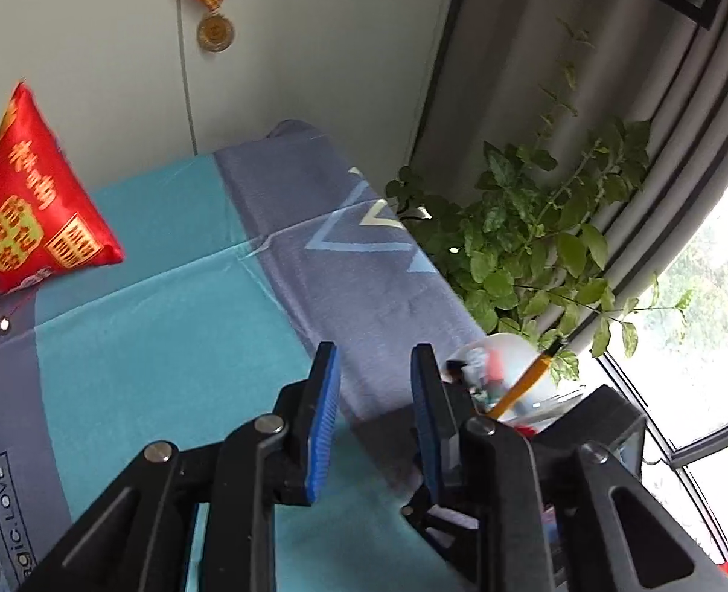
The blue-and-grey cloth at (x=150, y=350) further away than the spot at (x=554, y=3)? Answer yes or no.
no
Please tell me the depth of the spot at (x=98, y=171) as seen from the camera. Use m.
It's roughly 0.511 m from the lens.
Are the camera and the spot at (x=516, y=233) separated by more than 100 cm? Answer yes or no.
no
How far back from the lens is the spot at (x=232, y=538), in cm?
Roughly 4.9 cm from the viewpoint.
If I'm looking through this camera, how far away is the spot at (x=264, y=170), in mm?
About 413 mm.
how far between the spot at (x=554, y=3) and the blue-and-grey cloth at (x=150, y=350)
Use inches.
roughly 30.7 in
